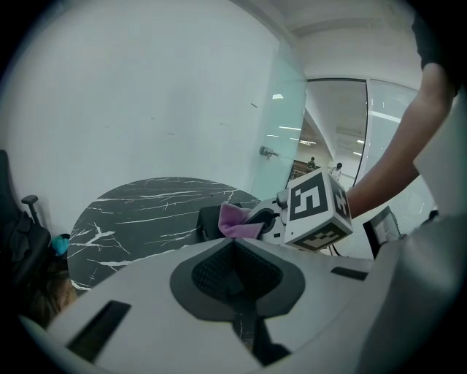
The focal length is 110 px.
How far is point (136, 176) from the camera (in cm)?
54.8
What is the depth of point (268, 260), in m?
0.065
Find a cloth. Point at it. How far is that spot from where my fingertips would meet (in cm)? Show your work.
Where the fingertips would meet: pixel (240, 236), depth ≈ 11.0 cm
Cloth: pixel (235, 219), depth ≈ 23.1 cm
Ahead = object depth - fingertip depth = 23.1 - 11.0 = 12.1 cm
Right of the fingertips ≈ -0.3 cm
Down from the fingertips ≈ 2.0 cm
Distance = √(ahead² + right² + down²) = √(12.1² + (-0.3)² + 2.0²) = 12.3 cm
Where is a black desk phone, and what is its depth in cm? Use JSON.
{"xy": [210, 221], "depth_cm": 23.3}
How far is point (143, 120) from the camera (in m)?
0.478
